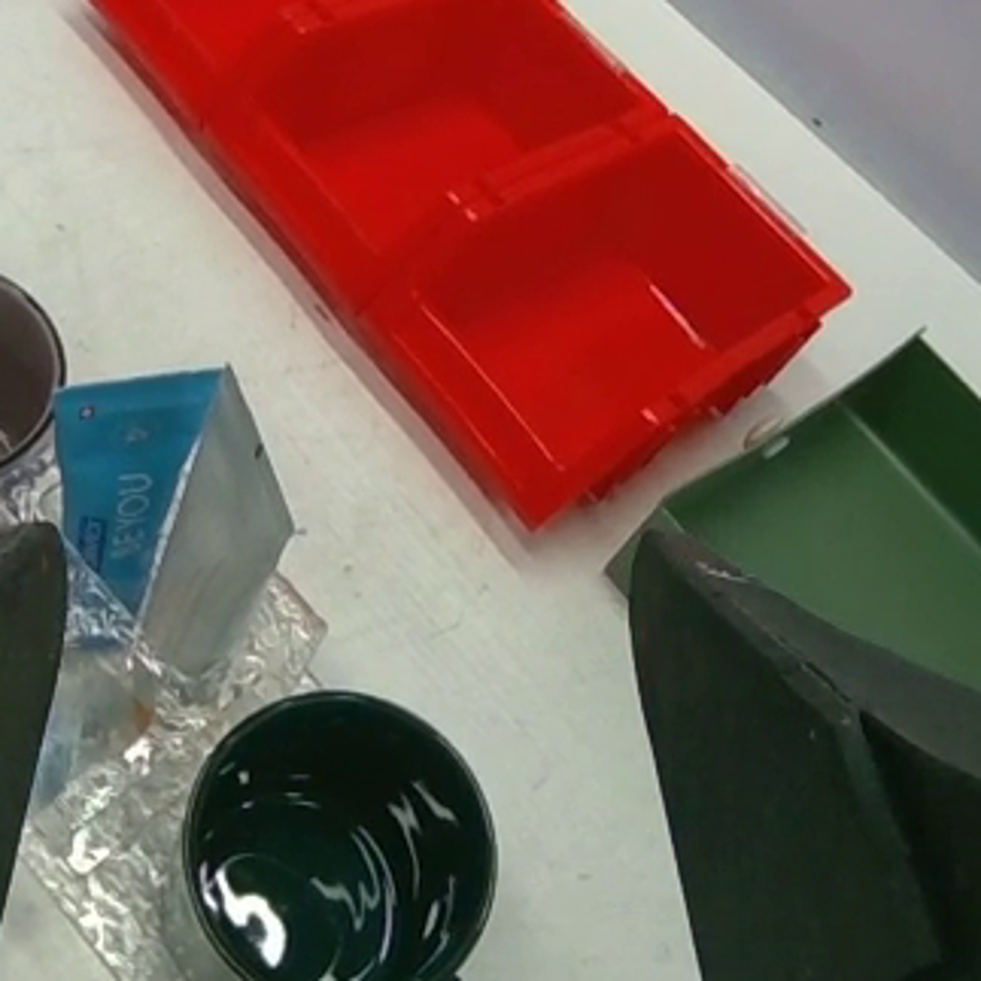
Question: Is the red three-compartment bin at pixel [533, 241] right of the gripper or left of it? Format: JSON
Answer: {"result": "right"}

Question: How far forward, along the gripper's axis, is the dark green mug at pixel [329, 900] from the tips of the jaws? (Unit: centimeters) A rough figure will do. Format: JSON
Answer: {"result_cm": 5}

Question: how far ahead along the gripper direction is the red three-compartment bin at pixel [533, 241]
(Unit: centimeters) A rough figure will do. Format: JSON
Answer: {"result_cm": 33}

